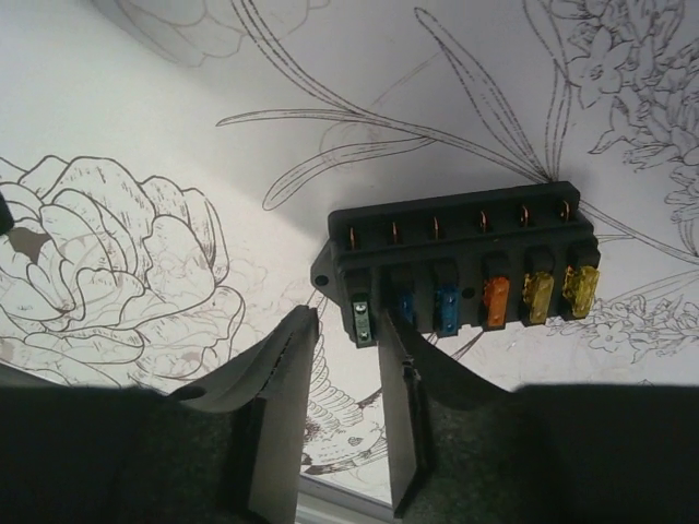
Looking at this photo, what's the depth of the point at (185, 194)?
About 15.6 centimeters
Would you say the point at (534, 258) or the point at (157, 280) is farther from the camera?
The point at (157, 280)
Could you check which is nearer to the camera, the point at (611, 135) or the point at (351, 347)?
The point at (611, 135)
